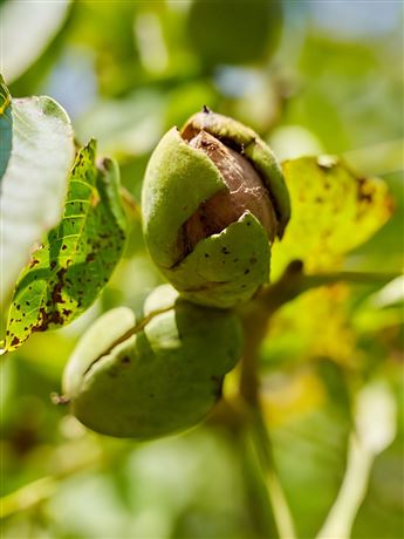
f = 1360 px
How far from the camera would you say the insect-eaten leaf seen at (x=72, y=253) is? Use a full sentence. The distance between the lens and the insect-eaten leaf seen at (x=72, y=253) is 34.3 cm.
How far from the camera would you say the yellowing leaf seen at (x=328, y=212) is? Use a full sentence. The distance between the lens and the yellowing leaf seen at (x=328, y=212) is 39.0 cm.
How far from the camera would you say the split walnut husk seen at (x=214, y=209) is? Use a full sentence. The distance between the lens and the split walnut husk seen at (x=214, y=209) is 32.7 cm.
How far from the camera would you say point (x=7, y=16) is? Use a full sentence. The distance between the lens and point (x=7, y=16) is 47.6 cm.
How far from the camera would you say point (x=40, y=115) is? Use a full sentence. The distance between the lens and point (x=40, y=115) is 33.0 cm.
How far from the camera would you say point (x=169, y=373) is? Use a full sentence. The distance between the lens and point (x=169, y=373) is 34.8 cm.
